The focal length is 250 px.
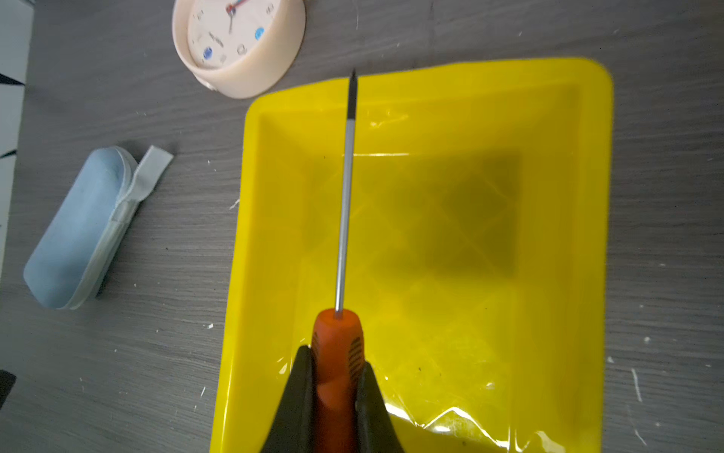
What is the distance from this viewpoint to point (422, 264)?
0.593ft

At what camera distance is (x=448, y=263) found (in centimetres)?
17.5

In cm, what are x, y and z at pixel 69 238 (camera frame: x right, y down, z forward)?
(-30.0, 1.3, 26.9)

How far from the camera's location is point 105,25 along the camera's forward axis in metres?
0.343

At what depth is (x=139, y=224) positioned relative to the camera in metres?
0.290

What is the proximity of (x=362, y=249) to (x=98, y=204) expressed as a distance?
27.7 cm

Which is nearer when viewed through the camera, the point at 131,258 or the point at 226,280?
the point at 226,280

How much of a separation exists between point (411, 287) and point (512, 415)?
93mm

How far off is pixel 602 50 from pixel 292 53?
223 mm

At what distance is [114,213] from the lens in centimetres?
25.4

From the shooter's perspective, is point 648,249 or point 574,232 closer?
point 574,232

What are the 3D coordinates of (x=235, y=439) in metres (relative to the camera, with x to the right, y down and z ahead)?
(-0.071, 0.123, 0.155)

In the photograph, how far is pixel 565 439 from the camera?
104 millimetres

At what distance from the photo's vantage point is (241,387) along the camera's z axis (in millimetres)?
155

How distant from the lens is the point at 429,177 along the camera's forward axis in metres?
0.183

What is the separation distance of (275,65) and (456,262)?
0.693 ft

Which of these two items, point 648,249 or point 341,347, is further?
point 648,249
